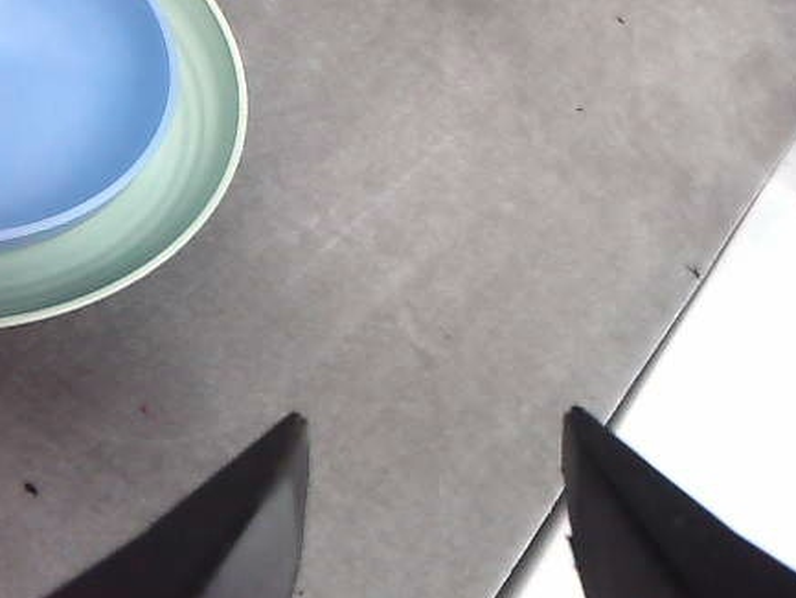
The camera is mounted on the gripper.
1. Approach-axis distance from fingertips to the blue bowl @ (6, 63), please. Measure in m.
0.225 metres
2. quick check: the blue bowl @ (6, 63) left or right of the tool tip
left
